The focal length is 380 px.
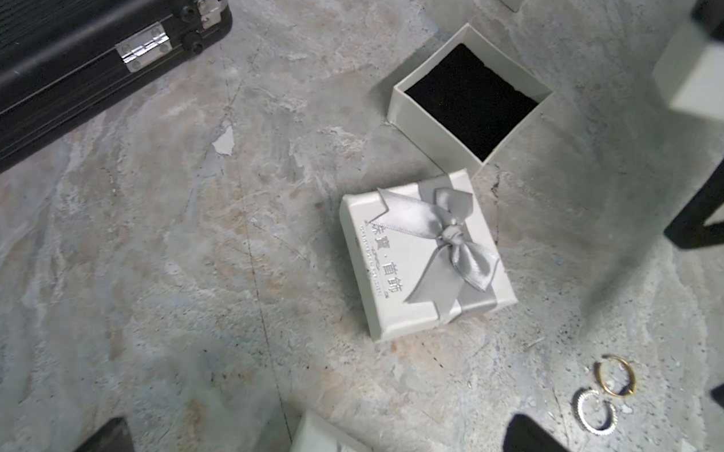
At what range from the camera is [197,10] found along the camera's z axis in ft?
0.799

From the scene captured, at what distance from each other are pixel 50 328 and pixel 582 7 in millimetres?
440

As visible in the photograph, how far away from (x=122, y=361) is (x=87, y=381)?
0.069ft

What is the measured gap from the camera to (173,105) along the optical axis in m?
0.264

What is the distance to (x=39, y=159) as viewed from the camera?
24.3 cm

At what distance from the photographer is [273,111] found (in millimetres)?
271

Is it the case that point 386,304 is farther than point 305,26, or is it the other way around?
point 305,26

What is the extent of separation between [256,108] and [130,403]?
19.2 centimetres

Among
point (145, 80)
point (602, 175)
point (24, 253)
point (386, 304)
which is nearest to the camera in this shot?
point (386, 304)

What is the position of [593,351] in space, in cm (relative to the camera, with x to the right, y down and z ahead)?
(13.1, 6.7, 24.2)

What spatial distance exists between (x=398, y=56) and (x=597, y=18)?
0.164 metres

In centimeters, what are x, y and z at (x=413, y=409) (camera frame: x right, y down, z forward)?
(2.7, 9.5, 22.2)

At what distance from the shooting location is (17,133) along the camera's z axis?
0.718 feet

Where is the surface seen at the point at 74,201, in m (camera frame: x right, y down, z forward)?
(-0.193, -0.016, 0.237)

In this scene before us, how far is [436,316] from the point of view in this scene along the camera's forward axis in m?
0.199

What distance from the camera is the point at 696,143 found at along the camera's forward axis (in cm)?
29.3

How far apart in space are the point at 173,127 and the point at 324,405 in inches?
7.86

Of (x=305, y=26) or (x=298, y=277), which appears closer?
(x=298, y=277)

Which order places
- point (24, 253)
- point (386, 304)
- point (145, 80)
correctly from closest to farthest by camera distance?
point (386, 304), point (24, 253), point (145, 80)

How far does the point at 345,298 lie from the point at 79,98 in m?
0.213

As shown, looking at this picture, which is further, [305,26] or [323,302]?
[305,26]

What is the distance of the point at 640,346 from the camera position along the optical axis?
0.806 ft

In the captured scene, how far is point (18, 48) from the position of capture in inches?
7.77
